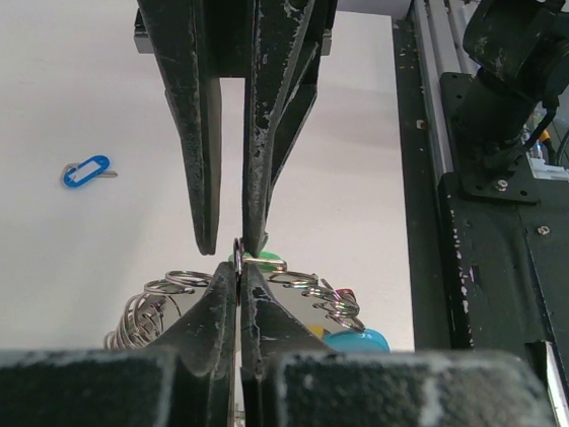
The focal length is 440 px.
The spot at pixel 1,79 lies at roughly 494 millimeters from the camera.
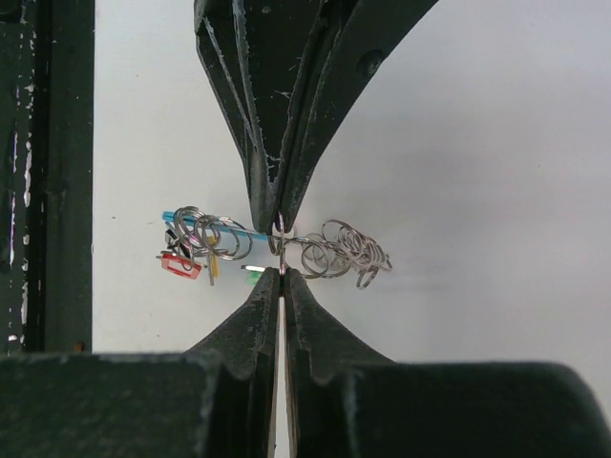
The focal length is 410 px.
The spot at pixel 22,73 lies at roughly 288 millimeters from the camera.
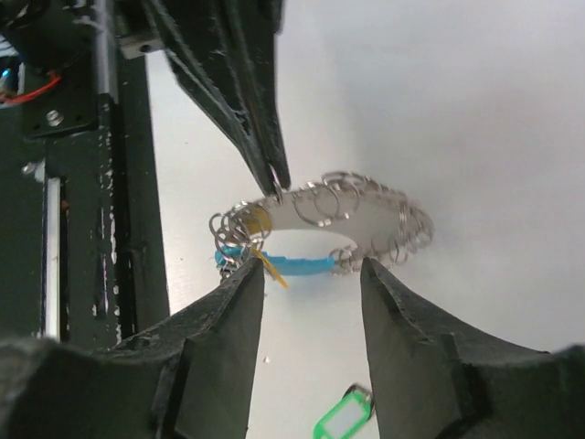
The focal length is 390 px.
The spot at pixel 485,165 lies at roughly 350 millimeters from the camera.
